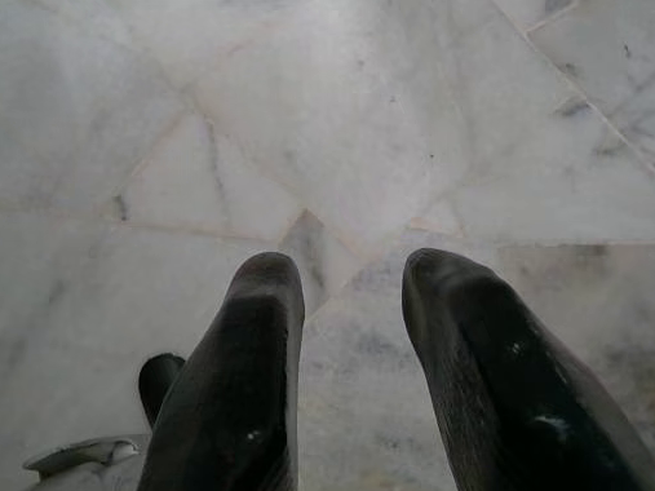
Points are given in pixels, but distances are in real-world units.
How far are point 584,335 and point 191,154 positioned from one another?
1.848 feet

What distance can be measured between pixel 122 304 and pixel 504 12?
64.3 centimetres

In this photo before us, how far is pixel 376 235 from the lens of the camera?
679mm

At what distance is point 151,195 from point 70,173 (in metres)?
0.105

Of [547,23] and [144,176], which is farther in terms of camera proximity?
[547,23]

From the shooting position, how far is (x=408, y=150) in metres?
0.695

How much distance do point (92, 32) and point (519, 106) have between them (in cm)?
57.6

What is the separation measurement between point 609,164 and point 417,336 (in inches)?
29.38

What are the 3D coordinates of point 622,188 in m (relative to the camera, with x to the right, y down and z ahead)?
(0.401, -0.079, 0.731)

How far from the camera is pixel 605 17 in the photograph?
0.748 meters

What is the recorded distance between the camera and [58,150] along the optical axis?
634mm

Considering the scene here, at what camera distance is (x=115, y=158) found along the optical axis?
0.643m

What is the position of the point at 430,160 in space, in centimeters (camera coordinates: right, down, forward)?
(13.6, -11.2, 69.7)

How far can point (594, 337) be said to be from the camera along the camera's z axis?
70.9 centimetres

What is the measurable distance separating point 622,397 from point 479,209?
30.7cm

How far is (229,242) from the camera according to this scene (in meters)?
0.653

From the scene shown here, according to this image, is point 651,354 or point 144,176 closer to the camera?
point 144,176

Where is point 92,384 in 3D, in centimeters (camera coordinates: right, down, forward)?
(-28.4, 16.8, 62.0)

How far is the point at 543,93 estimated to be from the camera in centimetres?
72.7

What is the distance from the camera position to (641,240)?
72.9 cm
